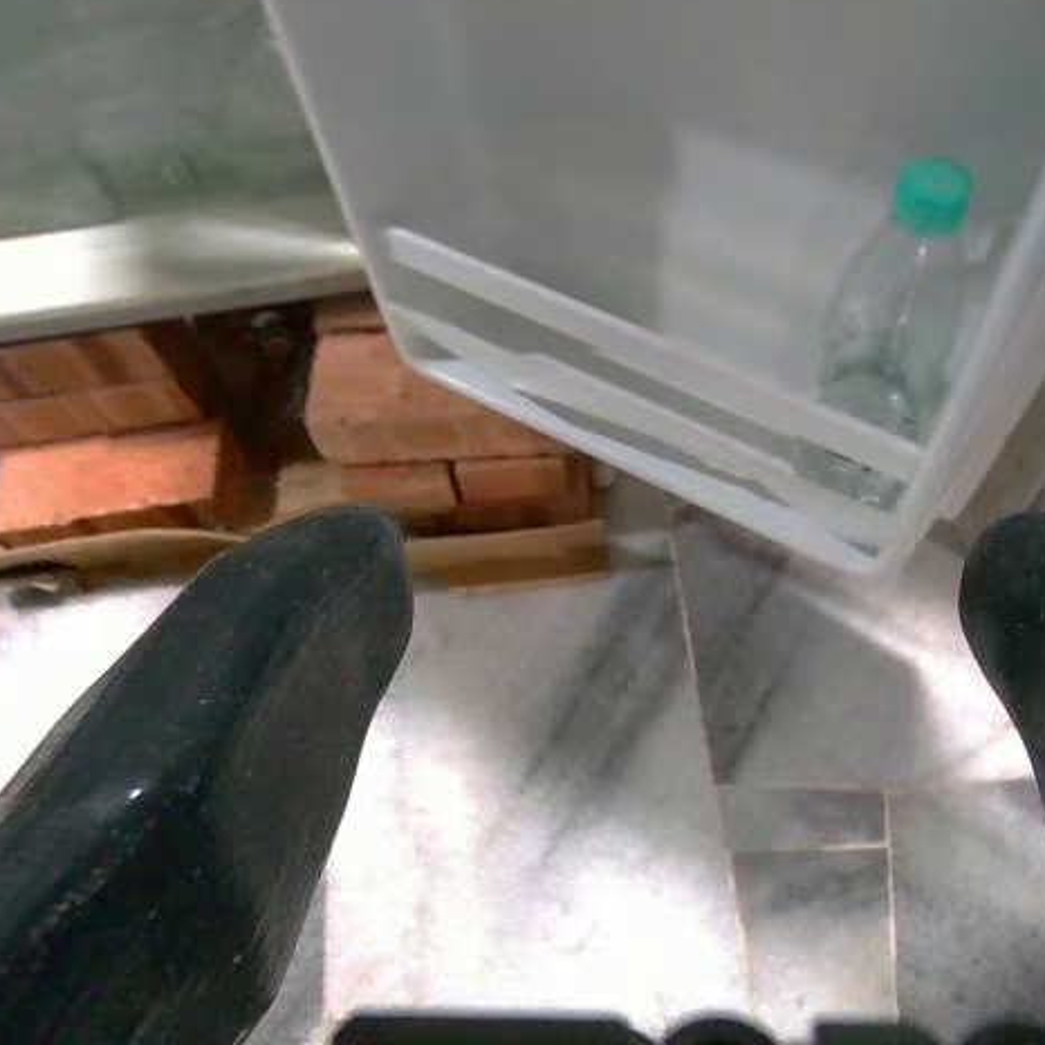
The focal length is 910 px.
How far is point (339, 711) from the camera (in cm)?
8.2
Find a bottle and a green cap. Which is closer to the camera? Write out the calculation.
Bottle: pixel (893, 315), depth ≈ 44.2 cm
Green cap: pixel (933, 187), depth ≈ 36.5 cm
Depths: 36.5 < 44.2
Closer to the camera: green cap
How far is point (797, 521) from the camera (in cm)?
53.3
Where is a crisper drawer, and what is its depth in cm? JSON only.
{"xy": [765, 104], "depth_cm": 41.0}
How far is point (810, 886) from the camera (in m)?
0.708
